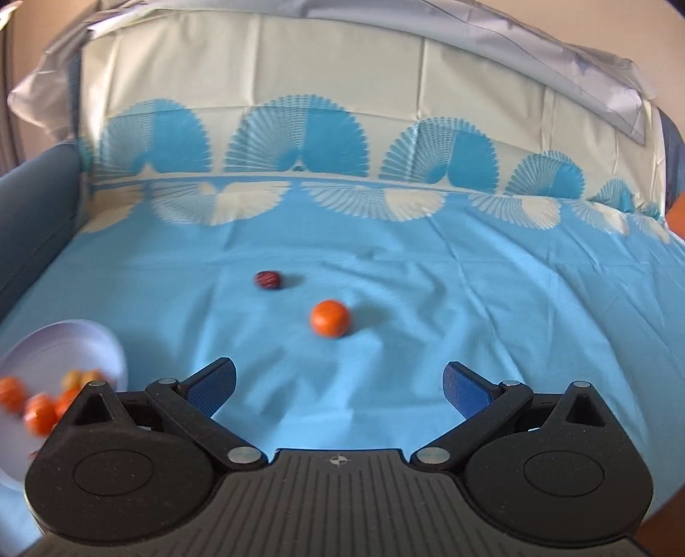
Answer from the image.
Query: Estimate how far from the lens the spot at pixel (x=237, y=173) is. No need to be exact.
Result: The spot at pixel (x=237, y=173) sits about 56 cm away.
Query: Camera distance of the spot at pixel (x=208, y=234)? No need to be exact.
Result: Somewhere near 44 cm.
Query: How far off is the spot at pixel (x=127, y=52) from whoever took this picture? No need to be exact.
Result: Looks like 40 cm.
Query: Estimate depth: the spot at pixel (x=135, y=145). No need to be exact.
Result: About 48 cm from the camera.
Query: What's the distance to the spot at pixel (x=399, y=356) from the camera position? No need to be exact.
Result: Looks like 29 cm.
